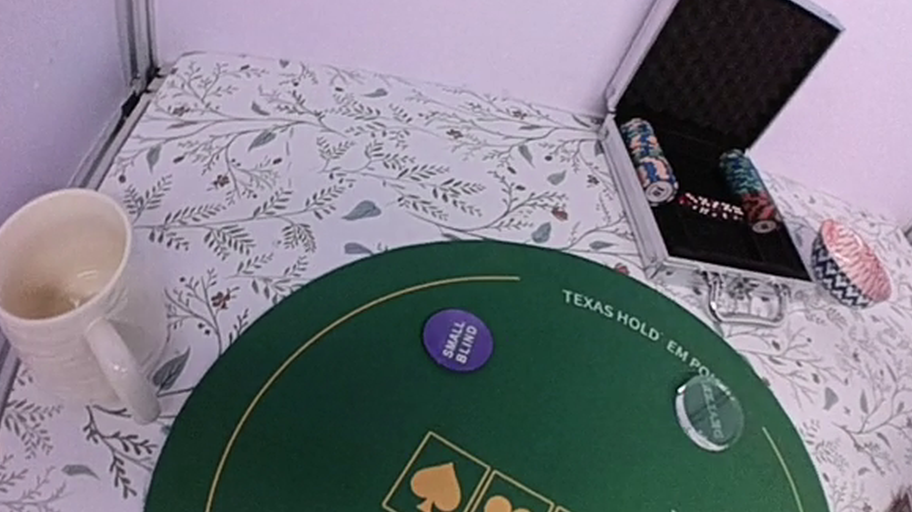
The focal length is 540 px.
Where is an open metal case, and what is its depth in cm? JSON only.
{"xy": [717, 114], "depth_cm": 55.1}
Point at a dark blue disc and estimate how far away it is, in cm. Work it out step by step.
Position in the image: (454, 341)
Edge pixels: (424, 341), (492, 341)
Size in the image = 492 − 424 = 68 px
True size ≈ 4.6 cm
Distance from the camera = focal length × true size / size in the image = 540 × 4.6 / 68 = 36.5 cm
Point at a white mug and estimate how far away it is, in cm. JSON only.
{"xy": [62, 298], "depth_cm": 26.4}
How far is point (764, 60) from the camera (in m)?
0.49
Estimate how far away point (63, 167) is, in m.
0.37
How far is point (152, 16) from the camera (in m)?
0.43
